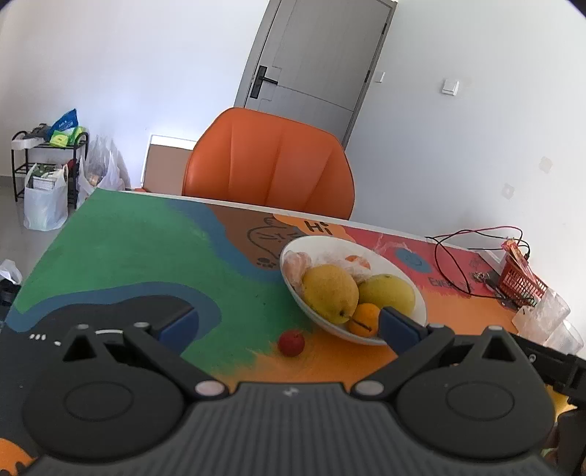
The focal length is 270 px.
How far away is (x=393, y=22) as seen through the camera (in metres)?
1.42

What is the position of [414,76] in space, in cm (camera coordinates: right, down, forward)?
(74.6, -100.2, 127.5)

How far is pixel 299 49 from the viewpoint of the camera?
149.2cm

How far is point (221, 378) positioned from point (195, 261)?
0.17m

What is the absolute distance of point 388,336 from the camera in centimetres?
12.3

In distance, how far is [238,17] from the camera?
126.8cm

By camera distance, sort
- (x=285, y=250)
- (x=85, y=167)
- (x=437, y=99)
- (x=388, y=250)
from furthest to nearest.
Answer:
(x=85, y=167)
(x=437, y=99)
(x=388, y=250)
(x=285, y=250)

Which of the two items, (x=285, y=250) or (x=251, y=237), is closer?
(x=285, y=250)

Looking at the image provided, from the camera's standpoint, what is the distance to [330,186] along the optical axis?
0.77m

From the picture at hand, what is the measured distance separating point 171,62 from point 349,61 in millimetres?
1229

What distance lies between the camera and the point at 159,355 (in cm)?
7.0

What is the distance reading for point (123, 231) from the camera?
330 millimetres

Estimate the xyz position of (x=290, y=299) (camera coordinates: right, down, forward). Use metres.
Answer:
(0.002, 0.068, 0.327)

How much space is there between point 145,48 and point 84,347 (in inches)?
75.58

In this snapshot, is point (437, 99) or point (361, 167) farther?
point (361, 167)

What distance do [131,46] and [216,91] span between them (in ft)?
2.30

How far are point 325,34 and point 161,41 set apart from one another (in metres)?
1.10

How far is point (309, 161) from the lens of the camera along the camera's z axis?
0.77 meters

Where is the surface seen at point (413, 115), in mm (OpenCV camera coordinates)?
(700, -725, 1294)

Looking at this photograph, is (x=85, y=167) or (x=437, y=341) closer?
(x=437, y=341)

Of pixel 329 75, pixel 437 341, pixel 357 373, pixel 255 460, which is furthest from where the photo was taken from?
pixel 329 75

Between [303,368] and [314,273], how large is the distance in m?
0.10

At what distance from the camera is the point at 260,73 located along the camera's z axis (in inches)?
60.43
